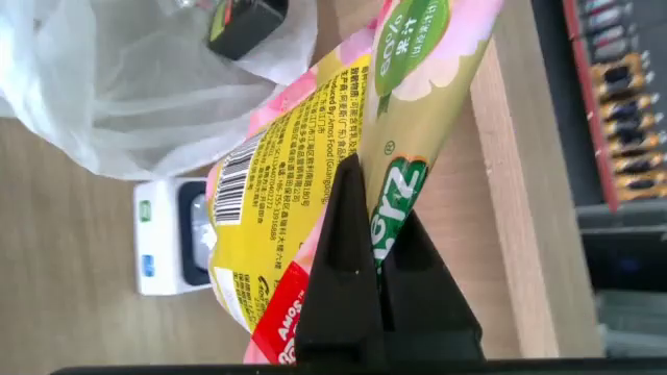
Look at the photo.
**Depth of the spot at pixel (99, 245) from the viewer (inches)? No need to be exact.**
11 inches

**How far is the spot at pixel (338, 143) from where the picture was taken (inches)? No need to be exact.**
5 inches

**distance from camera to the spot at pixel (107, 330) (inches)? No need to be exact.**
11 inches

